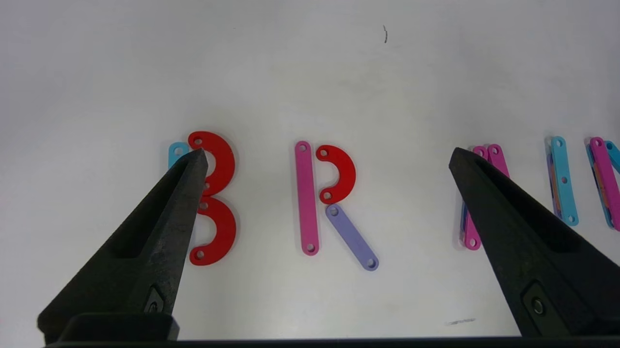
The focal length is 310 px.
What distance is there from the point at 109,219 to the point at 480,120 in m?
0.46

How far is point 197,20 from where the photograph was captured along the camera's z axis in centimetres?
38.0

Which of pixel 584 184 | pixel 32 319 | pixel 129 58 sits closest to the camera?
pixel 32 319

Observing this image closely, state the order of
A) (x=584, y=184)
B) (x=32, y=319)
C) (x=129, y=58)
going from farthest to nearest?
(x=584, y=184), (x=129, y=58), (x=32, y=319)

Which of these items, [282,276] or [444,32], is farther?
[444,32]

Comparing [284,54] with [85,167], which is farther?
[284,54]

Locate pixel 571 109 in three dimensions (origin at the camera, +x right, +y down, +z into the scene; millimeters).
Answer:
(379, -89, 443)

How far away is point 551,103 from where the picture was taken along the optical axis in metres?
0.44

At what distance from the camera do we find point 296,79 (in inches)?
15.13

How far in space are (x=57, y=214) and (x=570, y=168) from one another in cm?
62.3

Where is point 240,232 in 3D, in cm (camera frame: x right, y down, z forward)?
(-7.2, 6.6, 33.8)

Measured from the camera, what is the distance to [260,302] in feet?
1.07

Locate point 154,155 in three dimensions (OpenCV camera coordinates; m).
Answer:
(-0.166, -0.017, 0.340)

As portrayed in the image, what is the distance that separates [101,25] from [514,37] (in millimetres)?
555

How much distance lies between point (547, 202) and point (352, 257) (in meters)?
0.28

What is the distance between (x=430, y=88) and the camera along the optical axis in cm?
41.3

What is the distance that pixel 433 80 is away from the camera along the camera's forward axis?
416 mm

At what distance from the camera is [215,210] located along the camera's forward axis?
0.33 meters

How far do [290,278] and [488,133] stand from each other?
0.32 metres

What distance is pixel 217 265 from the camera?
12.89 inches

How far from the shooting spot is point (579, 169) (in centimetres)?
42.3

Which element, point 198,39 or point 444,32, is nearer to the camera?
point 198,39

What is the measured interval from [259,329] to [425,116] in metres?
0.32
